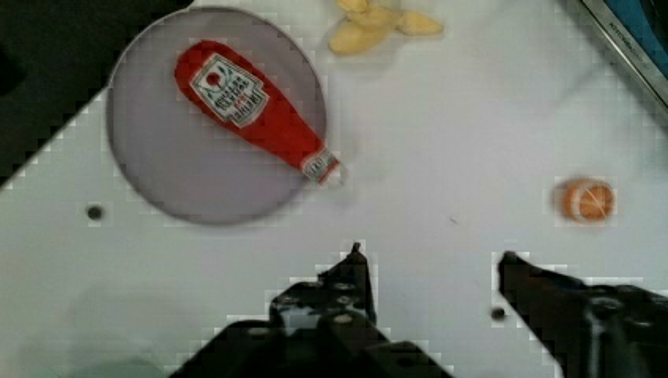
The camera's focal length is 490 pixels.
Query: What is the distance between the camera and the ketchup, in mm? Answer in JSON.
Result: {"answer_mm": 484}
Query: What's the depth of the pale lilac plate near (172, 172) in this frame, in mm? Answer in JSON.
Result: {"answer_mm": 512}
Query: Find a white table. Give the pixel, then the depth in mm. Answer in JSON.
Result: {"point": [440, 158], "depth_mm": 556}
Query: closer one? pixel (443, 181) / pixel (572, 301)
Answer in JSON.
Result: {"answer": "pixel (572, 301)"}
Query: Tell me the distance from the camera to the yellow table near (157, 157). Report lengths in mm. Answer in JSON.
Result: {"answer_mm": null}
